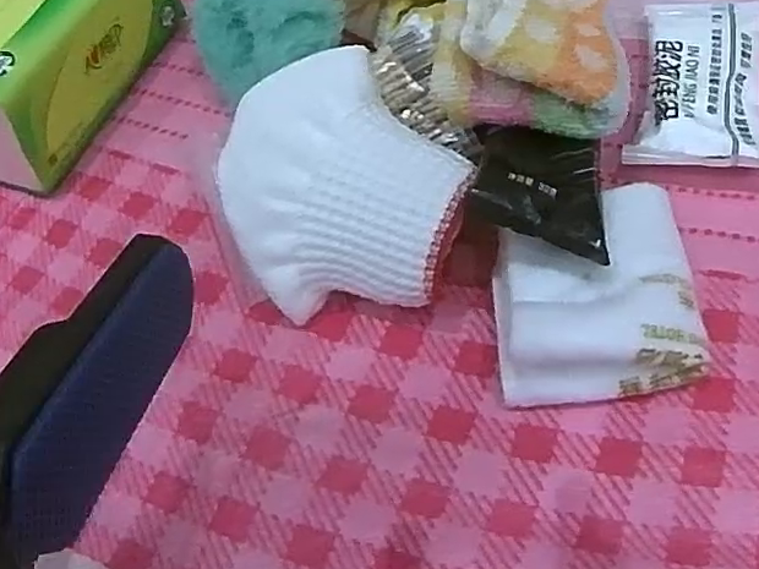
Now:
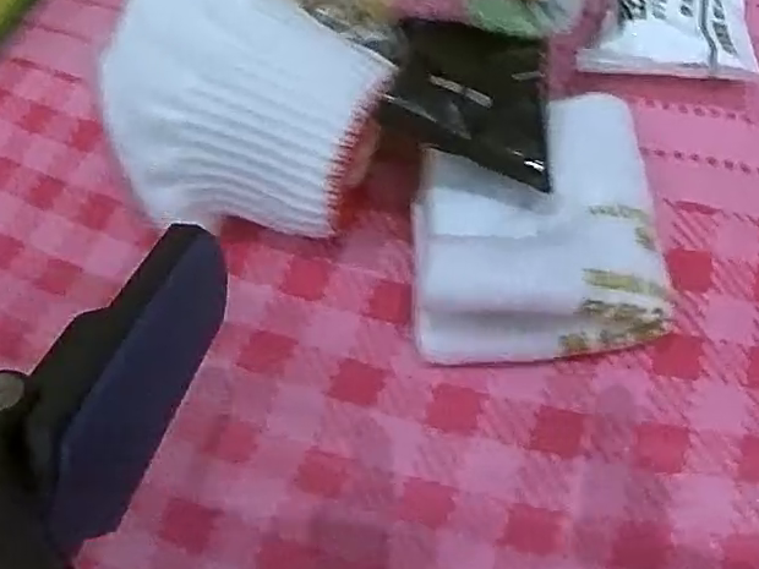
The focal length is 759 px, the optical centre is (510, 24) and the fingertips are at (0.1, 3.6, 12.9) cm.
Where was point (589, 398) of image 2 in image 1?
[642, 430]
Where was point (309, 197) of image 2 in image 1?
[408, 274]
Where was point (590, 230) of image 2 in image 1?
[641, 294]
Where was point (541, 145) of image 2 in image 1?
[599, 227]
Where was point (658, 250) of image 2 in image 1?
[696, 309]
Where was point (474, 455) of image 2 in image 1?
[551, 479]
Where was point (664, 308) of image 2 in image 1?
[703, 355]
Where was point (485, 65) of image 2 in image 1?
[550, 162]
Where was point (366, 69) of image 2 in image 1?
[453, 168]
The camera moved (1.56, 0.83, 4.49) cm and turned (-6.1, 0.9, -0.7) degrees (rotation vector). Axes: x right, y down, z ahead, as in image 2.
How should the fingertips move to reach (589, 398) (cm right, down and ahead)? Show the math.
Match in image 1: (642, 430)
Lens distortion: too large to triangulate
Estimated depth ≈ 17.0 cm
Right of the camera ≈ 1.9 cm
Down from the camera ≈ 9.2 cm
From the fingertips = (right, down, depth) − fingertips = (1.9, 9.2, 17.0) − (0.1, 3.6, 12.9) = (1.8, 5.6, 4.1) cm
Would the fingertips close on that exact spot? no
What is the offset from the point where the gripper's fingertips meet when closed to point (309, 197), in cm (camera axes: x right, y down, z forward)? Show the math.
Match in image 1: (408, 274)
Lens distortion: small
With the camera's turn undone = (408, 274) rotated by (6.1, -0.9, 0.7) degrees = (396, 186)
Parallax in x = 396 − 309 = 87 px
Pixels from centre = 396 − 510 = -114 px
Depth = (focal length × move right − pixels from centre × move ahead) ÷ parallax = (759 × 1.56 − (-114) × 4.49) ÷ 87 = (1184.04 − (-511.86)) ÷ 87 = 1695.9 ÷ 87 = 19.5 cm
Right of the camera ≈ -5.4 cm
Down from the camera ≈ 4.6 cm
From the fingertips = (right, down, depth) − fingertips = (-5.4, 4.6, 19.5) − (0.1, 3.6, 12.9) = (-5.5, 1.0, 6.6) cm
Would the fingertips close on that exact spot? no
